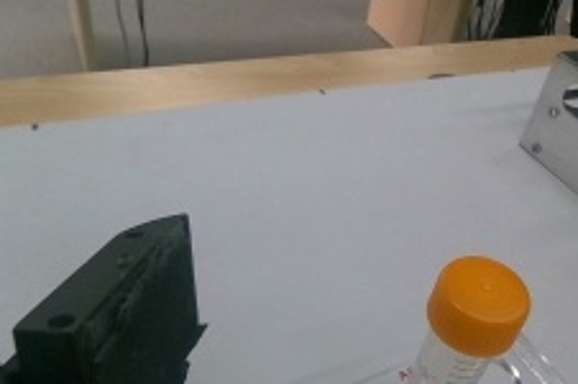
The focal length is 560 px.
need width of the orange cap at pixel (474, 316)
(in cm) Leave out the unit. 2.1
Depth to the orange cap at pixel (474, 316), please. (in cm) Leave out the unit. 11.6
